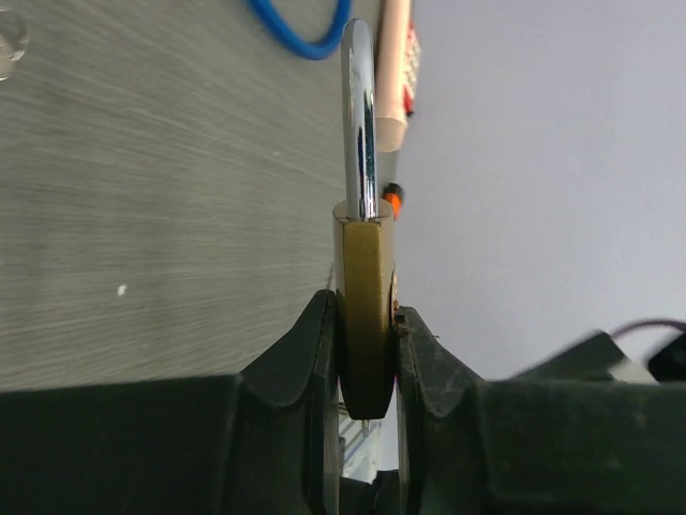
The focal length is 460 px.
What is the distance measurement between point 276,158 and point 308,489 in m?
0.334

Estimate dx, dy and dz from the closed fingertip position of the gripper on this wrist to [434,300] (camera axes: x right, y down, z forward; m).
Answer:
(0.139, 0.051, 0.591)

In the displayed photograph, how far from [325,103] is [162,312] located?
0.881 feet

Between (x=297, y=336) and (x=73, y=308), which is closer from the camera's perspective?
(x=297, y=336)

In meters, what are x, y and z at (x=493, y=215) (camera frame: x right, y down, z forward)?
(0.237, -0.067, 0.711)

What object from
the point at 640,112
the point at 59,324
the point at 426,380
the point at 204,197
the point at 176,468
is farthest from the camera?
the point at 640,112

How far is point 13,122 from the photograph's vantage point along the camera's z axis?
18.7 centimetres

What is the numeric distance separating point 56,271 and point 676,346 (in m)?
0.324

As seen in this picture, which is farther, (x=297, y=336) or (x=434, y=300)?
(x=434, y=300)

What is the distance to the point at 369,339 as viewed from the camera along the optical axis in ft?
0.373

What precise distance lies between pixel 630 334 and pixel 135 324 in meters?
0.669

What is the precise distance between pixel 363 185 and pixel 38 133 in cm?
15.8

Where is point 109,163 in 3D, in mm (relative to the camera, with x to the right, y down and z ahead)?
(-110, -45, 230)

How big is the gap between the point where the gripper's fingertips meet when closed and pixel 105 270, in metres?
0.151

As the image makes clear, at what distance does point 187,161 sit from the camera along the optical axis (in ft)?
0.918

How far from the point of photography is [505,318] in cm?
70.3

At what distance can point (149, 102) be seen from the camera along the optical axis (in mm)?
248

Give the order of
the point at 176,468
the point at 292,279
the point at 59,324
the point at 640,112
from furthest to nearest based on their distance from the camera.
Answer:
1. the point at 640,112
2. the point at 292,279
3. the point at 59,324
4. the point at 176,468

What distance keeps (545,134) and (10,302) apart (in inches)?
27.31

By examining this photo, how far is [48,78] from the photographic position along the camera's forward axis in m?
0.198

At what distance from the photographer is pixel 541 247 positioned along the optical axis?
2.253 feet

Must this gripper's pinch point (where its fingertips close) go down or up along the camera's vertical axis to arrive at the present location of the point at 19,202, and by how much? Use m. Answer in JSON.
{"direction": "up", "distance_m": 0.040}

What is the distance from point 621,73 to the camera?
65.0 cm

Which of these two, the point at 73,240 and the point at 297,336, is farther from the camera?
the point at 73,240

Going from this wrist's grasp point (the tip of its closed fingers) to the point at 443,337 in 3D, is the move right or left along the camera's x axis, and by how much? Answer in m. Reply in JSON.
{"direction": "right", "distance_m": 0.152}

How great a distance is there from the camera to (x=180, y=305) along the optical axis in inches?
11.30

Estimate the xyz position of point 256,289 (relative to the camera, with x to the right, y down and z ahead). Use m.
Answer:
(-0.066, 0.025, 0.368)
